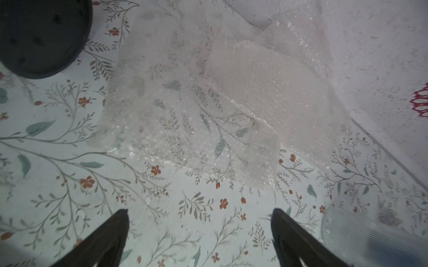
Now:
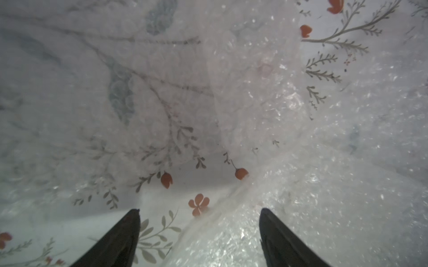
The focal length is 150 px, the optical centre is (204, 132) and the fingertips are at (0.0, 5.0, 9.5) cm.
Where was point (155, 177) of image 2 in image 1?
[217, 182]
